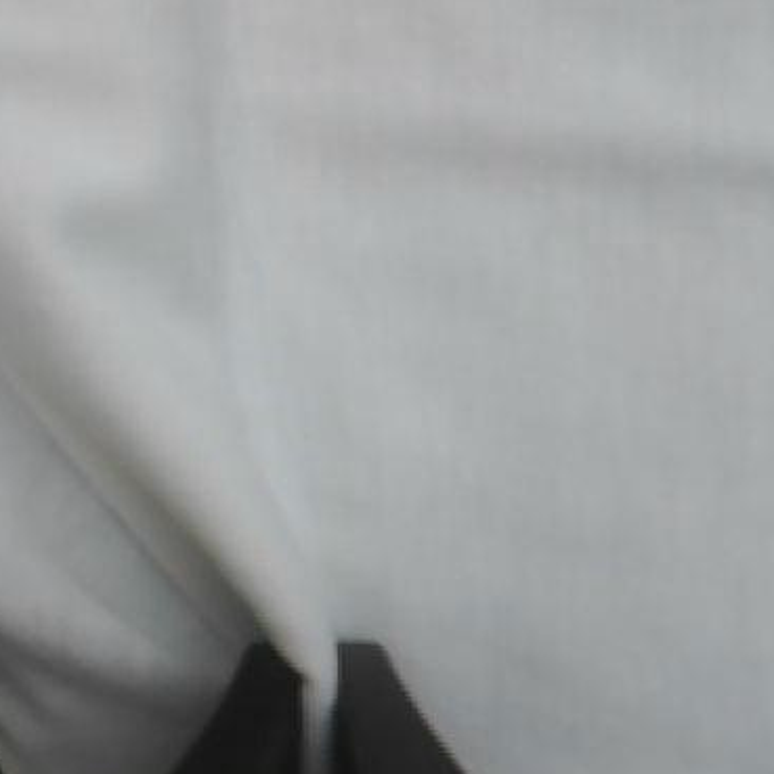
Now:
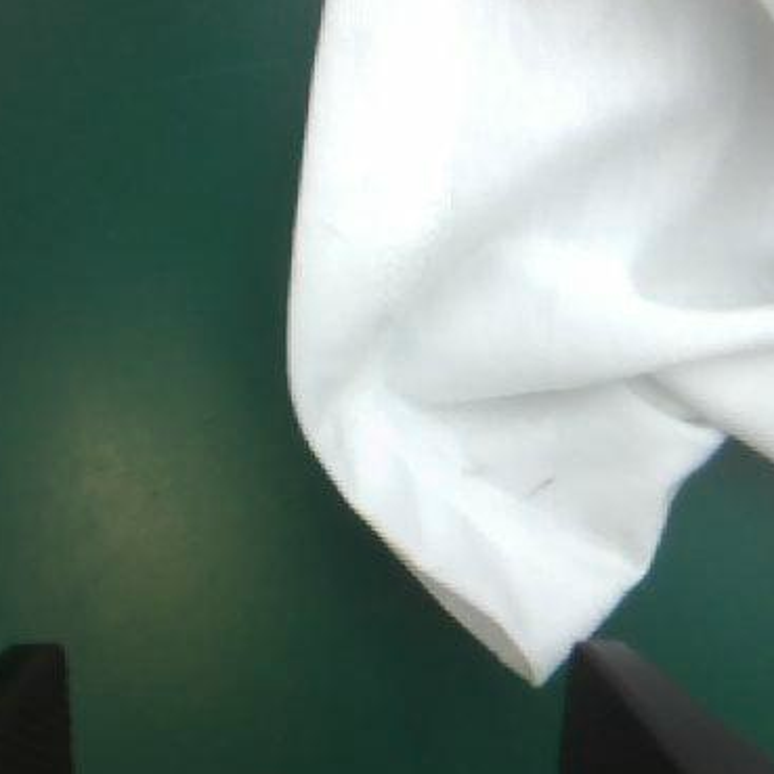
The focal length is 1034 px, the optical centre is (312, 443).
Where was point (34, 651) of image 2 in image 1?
on the gripper
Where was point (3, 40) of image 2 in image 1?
out of view
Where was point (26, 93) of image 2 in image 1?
out of view
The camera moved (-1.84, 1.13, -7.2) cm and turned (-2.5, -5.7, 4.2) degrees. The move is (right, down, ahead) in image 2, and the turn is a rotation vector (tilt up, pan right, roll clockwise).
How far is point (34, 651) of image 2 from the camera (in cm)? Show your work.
Same point in image 1: it moves with the camera, so can't triangulate
Depth by eye ≈ 11.3 cm
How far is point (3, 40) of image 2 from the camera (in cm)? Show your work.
Same point in image 1: out of view, so can't triangulate
Depth by eye ≈ 18.4 cm
